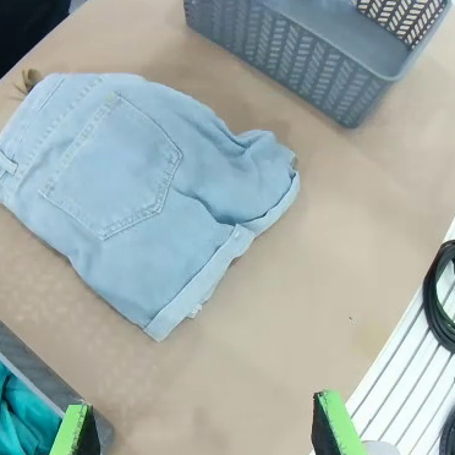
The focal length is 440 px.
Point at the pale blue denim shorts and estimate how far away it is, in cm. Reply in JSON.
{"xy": [122, 170], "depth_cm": 41.8}
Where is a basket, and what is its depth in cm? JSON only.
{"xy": [340, 56], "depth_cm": 40.7}
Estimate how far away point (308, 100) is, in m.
0.521
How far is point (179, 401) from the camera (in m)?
0.451
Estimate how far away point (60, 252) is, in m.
0.482
